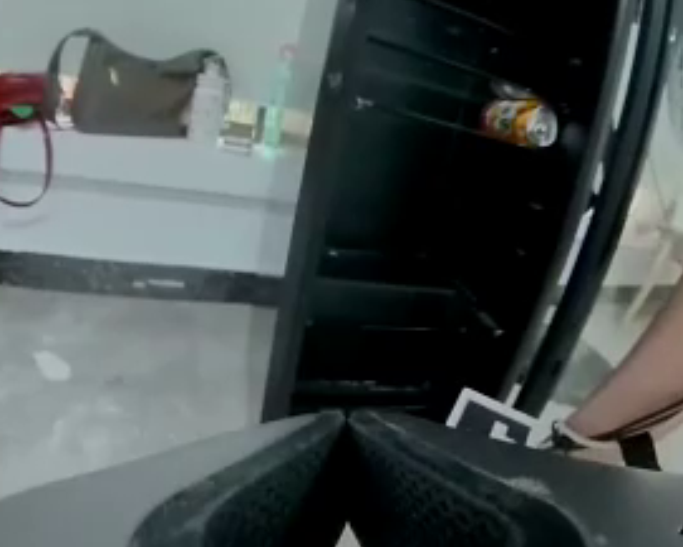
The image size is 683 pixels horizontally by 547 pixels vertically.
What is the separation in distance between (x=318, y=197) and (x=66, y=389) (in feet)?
1.881

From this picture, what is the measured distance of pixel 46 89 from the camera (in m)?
0.653

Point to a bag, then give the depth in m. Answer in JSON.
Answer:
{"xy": [137, 86], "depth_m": 0.748}

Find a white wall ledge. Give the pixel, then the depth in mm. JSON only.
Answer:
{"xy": [112, 162], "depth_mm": 750}

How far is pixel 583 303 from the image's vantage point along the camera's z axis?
0.464 m

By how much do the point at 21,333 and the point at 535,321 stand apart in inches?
37.39

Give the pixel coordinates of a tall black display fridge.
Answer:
[452,41]

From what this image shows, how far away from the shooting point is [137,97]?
0.751 metres

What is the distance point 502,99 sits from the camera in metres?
0.525

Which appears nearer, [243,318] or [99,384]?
[99,384]

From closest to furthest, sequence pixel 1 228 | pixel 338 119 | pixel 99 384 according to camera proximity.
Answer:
1. pixel 338 119
2. pixel 99 384
3. pixel 1 228

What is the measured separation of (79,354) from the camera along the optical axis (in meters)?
0.658

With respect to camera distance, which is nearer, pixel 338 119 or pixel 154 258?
pixel 338 119

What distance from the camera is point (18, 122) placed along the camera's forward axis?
0.617 m

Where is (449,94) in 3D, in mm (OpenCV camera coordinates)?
(189, -305, 598)

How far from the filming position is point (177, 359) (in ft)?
2.457

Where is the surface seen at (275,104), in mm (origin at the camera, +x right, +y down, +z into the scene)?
(-184, -472, 989)

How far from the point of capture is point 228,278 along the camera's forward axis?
1000 millimetres

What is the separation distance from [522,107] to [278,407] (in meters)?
0.532

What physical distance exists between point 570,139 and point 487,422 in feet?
1.308
